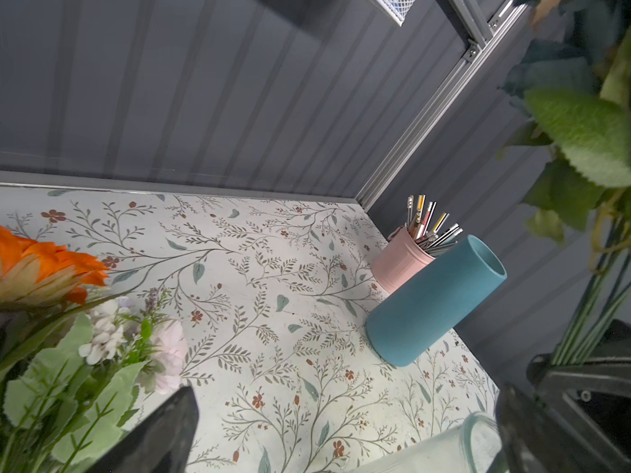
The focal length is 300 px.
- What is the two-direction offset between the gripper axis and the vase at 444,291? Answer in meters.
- 0.132 m right and 0.160 m down
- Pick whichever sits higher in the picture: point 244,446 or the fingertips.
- the fingertips
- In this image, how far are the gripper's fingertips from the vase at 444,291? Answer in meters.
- 0.330 m
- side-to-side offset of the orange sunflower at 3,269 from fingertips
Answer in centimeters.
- 17.7 cm left
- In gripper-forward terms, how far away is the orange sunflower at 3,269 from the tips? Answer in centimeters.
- 6.8 cm
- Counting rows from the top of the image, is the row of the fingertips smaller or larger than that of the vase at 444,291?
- larger
